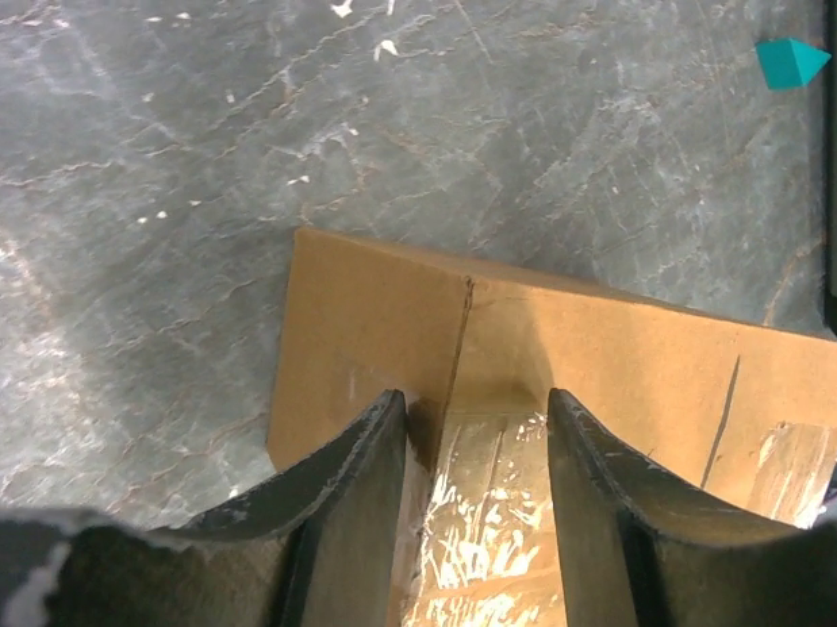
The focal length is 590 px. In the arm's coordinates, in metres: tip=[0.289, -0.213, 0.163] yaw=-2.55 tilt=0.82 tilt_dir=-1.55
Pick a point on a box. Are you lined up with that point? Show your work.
Box: at (722, 392)
Spot straight below the gripper: (475, 399)
Offset right in the picture ≈ 0.093 m
Offset up in the picture ≈ -0.014 m
Picture right, in the arm's axes = (cos(yaw), sin(yaw)) = (cos(-2.55), sin(-2.55)) = (-0.830, -0.558)
Picture up, in the arm's axes = (-sin(yaw), cos(yaw)) = (0.558, -0.830)
Move = offset right × picture right + offset up × picture up = 0.093 × (-0.830, -0.558) + (-0.014) × (0.558, -0.830) = (-0.085, -0.040) m
Goal = tip + move = (0.289, -0.213) + (-0.085, -0.040) = (0.204, -0.253) m
Distance to move = √((-0.085)² + (-0.040)²) = 0.094 m
Lined up (within 0.02 m)? 0.094 ≥ 0.02, so no
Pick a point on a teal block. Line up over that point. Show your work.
Teal block: at (790, 57)
Spot straight below the gripper: (475, 399)
Offset right in the picture ≈ 0.310 m
Offset up in the picture ≈ 0.137 m
Picture right, in the arm's axes = (cos(yaw), sin(yaw)) = (cos(-2.55), sin(-2.55)) = (-0.830, -0.558)
Picture up, in the arm's axes = (-sin(yaw), cos(yaw)) = (0.558, -0.830)
Move = offset right × picture right + offset up × picture up = 0.310 × (-0.830, -0.558) + 0.137 × (0.558, -0.830) = (-0.181, -0.287) m
Goal = tip + move = (0.289, -0.213) + (-0.181, -0.287) = (0.108, -0.500) m
Distance to move = √((-0.181)² + (-0.287)²) = 0.339 m
Already lined up (within 0.02 m)? 0.339 ≥ 0.02, so no
